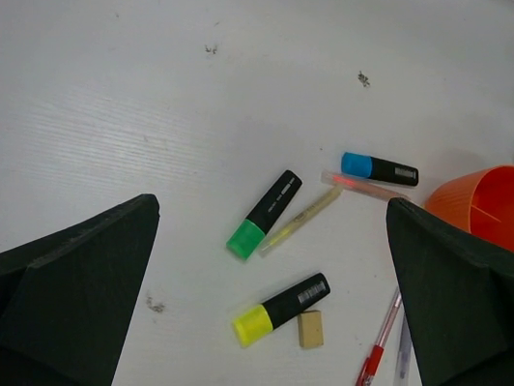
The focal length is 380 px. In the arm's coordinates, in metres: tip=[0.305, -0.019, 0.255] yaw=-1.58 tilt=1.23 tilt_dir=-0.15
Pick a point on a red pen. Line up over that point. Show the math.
Red pen: at (370, 366)
Where the gripper would land: (185, 250)
Error right in the image ≈ 0.197 m
Error up in the image ≈ -0.110 m
Image right, in the arm's axes = (cos(yaw), sin(yaw)) = (cos(-1.58), sin(-1.58)) = (-0.009, -1.000)
Image up, in the arm's axes = (-sin(yaw), cos(yaw)) = (1.000, -0.009)
Move = error right × image right + error up × image up = 0.197 × (-0.009, -1.000) + (-0.110) × (1.000, -0.009) = (-0.112, -0.196) m
Target = tip + move = (0.305, -0.019) + (-0.112, -0.196) = (0.193, -0.215) m
Length of the move = √((-0.112)² + (-0.196)²) = 0.226 m
Lined up already (within 0.02 m)? 0.226 ≥ 0.02, so no
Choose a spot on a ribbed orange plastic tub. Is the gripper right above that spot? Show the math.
Ribbed orange plastic tub: at (467, 202)
Where the gripper would land: (185, 250)
Error right in the image ≈ 0.263 m
Error up in the image ≈ 0.049 m
Image right, in the arm's axes = (cos(yaw), sin(yaw)) = (cos(-1.58), sin(-1.58)) = (-0.009, -1.000)
Image up, in the arm's axes = (-sin(yaw), cos(yaw)) = (1.000, -0.009)
Move = error right × image right + error up × image up = 0.263 × (-0.009, -1.000) + 0.049 × (1.000, -0.009) = (0.047, -0.263) m
Target = tip + move = (0.305, -0.019) + (0.047, -0.263) = (0.352, -0.282) m
Length of the move = √(0.047² + (-0.263)²) = 0.267 m
Lined up (within 0.02 m)? 0.267 ≥ 0.02, so no
